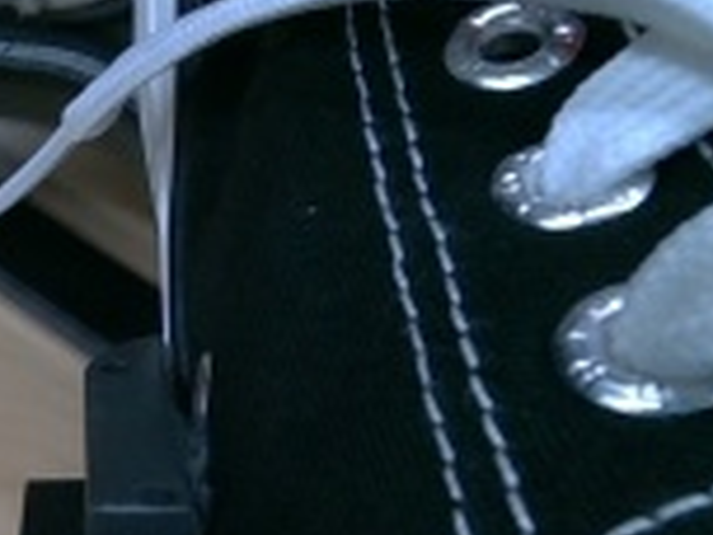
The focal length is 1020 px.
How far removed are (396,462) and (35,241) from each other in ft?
0.829

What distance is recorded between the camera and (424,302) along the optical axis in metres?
0.078

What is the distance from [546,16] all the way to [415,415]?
36mm

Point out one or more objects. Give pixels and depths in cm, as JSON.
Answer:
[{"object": "sneaker", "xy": [621, 368], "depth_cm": 7.3}]

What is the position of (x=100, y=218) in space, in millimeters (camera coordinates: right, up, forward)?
(-81, 16, 319)

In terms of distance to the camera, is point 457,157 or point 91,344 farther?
point 91,344

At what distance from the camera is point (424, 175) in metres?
0.084

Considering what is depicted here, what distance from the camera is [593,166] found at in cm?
8.1

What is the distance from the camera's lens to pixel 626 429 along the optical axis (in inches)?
2.77

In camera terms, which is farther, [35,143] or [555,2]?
[35,143]

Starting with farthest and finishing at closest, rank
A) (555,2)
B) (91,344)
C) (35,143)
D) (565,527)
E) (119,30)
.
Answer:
(35,143) > (91,344) > (119,30) > (555,2) > (565,527)

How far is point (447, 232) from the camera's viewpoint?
80 millimetres

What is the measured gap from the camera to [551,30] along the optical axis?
0.293ft

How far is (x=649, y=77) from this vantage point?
0.276ft

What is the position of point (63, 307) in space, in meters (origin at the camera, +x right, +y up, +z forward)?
(-0.087, -0.011, 0.295)

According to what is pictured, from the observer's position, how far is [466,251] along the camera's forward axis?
0.079 m
